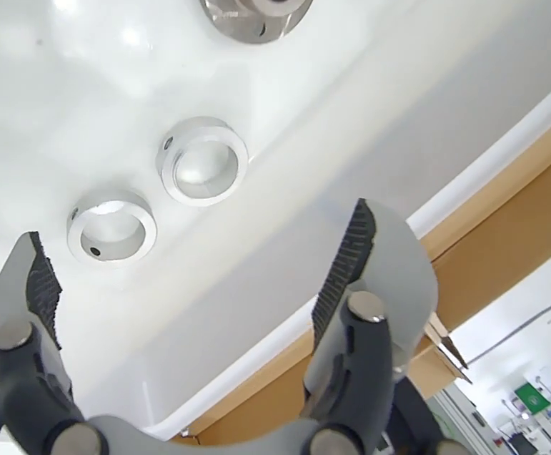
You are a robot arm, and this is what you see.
Input: Give me the range from the camera to the spot at pixel [293, 18]. Use a full sentence.
Output: The distance between the camera and the spot at pixel [293, 18] comes out to 155 millimetres.
Input: What is the depth value of the spot at pixel [274, 147]? Use a full sentence.
Output: The range from the camera to the spot at pixel [274, 147] is 209 millimetres.
Input: I want to know how far the spot at pixel [289, 395] is from the camera. Use a full sentence.
Output: The distance between the camera and the spot at pixel [289, 395] comes out to 417 millimetres.
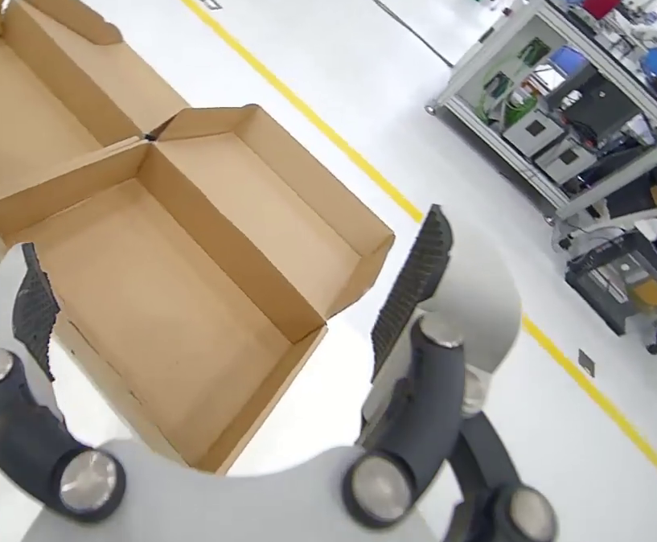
Input: Give me the range from the camera to the spot at pixel [494, 156]. Use a full sentence.
Output: The distance between the camera and the spot at pixel [494, 156] comes out to 2885 millimetres.
Input: What is the depth value of the spot at pixel [600, 390]? Use a full sentence.
Output: The range from the camera to the spot at pixel [600, 390] is 2218 millimetres.
Input: I want to know how far the spot at pixel [256, 379] is from the camera. Use a full sentence.
Output: The distance between the camera and the spot at pixel [256, 379] comes out to 451 millimetres.
